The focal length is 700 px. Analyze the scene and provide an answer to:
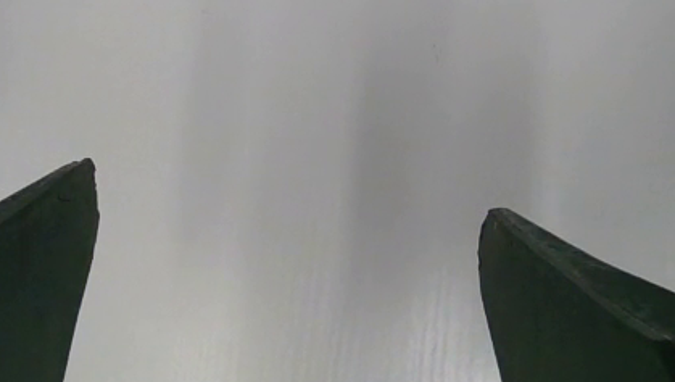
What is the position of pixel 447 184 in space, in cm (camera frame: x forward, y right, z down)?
(29.1, 4.5, -0.3)

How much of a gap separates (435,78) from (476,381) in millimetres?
123

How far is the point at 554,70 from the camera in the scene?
0.282 m

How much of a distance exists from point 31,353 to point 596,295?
0.089m

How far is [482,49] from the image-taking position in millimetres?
291

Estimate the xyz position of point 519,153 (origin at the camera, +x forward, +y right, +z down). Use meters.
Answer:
(0.284, 0.072, -0.015)

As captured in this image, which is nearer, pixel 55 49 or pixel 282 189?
pixel 282 189

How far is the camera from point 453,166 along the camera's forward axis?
0.954 feet

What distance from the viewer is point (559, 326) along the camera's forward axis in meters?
0.108

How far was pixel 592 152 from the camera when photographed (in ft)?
0.904

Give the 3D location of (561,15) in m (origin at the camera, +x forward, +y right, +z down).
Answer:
(0.283, 0.090, -0.071)

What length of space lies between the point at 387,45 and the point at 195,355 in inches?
6.44

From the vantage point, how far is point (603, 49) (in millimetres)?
277

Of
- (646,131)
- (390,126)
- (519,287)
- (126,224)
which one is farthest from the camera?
(126,224)

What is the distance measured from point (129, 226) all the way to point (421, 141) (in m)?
0.146

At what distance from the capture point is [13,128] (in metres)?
0.361

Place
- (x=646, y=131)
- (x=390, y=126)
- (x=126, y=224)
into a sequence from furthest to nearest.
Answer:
(x=126, y=224) → (x=390, y=126) → (x=646, y=131)

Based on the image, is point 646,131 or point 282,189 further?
point 282,189

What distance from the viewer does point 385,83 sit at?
11.89 inches

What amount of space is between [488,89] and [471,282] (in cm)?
7.9

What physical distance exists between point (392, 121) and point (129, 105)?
0.439 ft

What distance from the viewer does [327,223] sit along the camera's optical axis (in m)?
0.305

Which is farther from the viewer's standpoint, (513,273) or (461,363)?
(461,363)
